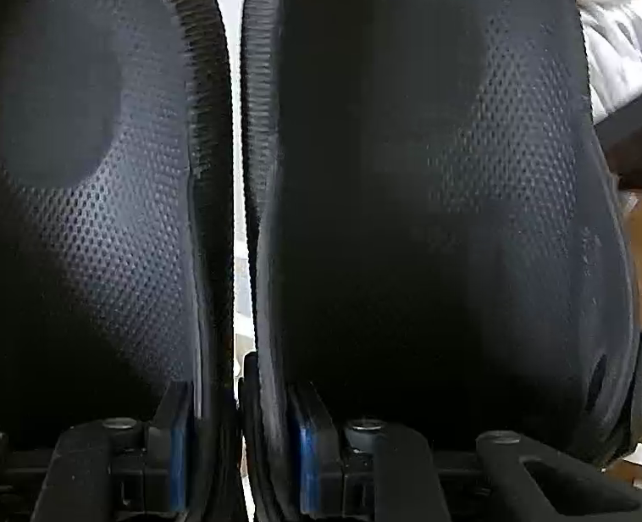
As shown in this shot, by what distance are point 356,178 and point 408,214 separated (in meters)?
0.015

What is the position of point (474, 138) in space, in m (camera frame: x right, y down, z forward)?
(0.036, -0.028, 0.142)

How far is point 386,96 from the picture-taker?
136 millimetres

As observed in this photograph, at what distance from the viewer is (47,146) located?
5.23 inches

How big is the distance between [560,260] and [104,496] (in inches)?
4.41

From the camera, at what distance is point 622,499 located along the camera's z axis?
0.074 meters

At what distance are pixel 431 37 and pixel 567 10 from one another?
0.034m

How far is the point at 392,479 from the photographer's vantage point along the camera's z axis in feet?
0.264

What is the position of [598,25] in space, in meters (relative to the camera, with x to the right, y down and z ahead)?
(0.516, -0.418, 1.011)

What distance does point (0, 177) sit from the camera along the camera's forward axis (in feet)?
0.437

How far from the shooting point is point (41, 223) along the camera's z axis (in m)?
0.136

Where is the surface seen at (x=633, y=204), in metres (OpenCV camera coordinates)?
(0.383, -0.065, 0.697)

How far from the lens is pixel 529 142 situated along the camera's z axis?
0.461ft

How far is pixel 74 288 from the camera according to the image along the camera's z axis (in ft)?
0.453

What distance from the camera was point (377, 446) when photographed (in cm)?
9.1

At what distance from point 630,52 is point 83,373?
1.165m
